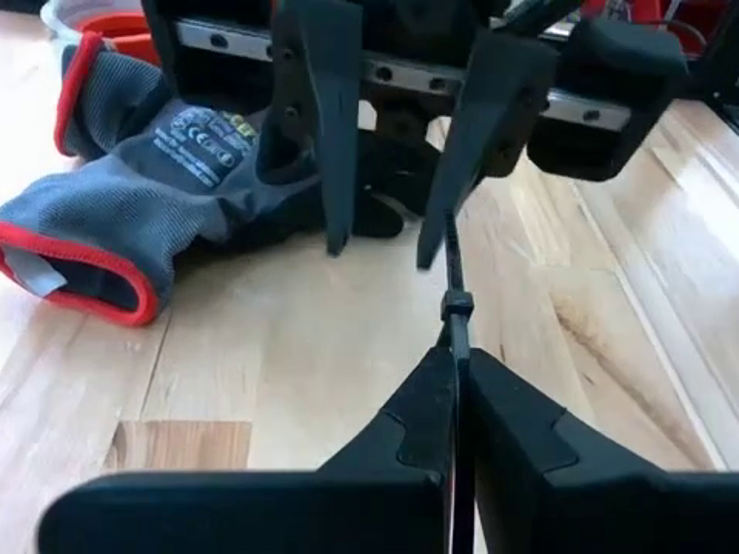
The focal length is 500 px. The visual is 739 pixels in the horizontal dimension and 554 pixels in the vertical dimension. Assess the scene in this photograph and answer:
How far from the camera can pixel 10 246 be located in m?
0.197

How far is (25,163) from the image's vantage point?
0.945 ft

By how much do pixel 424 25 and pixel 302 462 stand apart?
6.41 inches

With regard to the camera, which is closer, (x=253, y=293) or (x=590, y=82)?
(x=590, y=82)

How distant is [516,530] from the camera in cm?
6.6

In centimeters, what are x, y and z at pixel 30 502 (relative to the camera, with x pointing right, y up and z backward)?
(-10.8, -7.2, -16.7)

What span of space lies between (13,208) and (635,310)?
28.4 centimetres

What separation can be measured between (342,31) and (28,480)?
0.589 ft

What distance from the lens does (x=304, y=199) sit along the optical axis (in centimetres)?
25.0

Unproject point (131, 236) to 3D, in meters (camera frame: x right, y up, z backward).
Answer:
(-0.095, 0.016, -0.209)

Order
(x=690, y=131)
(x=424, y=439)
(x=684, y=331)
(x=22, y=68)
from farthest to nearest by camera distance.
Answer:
1. (x=690, y=131)
2. (x=22, y=68)
3. (x=684, y=331)
4. (x=424, y=439)

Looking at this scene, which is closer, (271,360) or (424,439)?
(424,439)

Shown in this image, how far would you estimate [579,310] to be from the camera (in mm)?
250

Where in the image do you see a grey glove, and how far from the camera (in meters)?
[147,162], 0.246 meters

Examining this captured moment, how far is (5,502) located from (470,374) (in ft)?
0.538

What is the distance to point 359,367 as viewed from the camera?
0.702 ft

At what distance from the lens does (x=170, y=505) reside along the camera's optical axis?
3.6cm

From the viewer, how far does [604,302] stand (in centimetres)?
25.6

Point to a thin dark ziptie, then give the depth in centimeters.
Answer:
(456, 316), 10.7 centimeters
